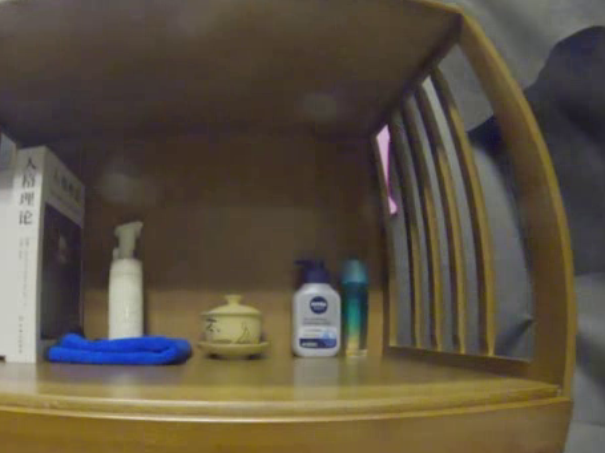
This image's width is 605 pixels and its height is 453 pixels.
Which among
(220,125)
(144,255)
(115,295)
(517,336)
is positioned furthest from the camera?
(517,336)

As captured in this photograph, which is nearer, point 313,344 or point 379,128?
point 313,344

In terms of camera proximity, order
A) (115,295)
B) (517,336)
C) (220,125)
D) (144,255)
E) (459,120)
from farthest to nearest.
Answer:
(517,336) → (220,125) → (144,255) → (115,295) → (459,120)

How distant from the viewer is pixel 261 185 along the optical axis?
2.034 feet

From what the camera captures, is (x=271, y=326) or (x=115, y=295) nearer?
(x=115, y=295)

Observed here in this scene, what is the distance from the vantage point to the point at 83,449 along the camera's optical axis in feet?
0.543

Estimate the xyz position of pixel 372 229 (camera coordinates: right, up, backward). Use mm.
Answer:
(104, 0, -630)

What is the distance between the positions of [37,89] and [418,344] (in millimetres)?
578

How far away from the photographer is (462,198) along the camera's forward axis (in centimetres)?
46.1

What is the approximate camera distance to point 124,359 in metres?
0.363

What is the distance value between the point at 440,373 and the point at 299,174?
1.286 ft

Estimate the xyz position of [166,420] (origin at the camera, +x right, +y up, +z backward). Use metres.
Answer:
(-0.063, -0.108, -0.181)

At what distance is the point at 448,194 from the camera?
1.434ft

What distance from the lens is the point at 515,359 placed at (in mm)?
307

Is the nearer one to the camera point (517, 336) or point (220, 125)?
point (220, 125)

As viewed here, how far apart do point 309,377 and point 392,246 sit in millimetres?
321

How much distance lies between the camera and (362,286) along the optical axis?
572 mm

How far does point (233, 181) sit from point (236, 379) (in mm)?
379

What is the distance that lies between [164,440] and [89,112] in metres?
0.510

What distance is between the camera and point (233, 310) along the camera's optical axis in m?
0.486

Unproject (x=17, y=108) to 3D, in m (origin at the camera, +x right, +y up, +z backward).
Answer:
(-0.350, 0.209, -0.465)

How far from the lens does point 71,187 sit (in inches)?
19.62

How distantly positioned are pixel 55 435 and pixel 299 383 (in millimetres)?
174
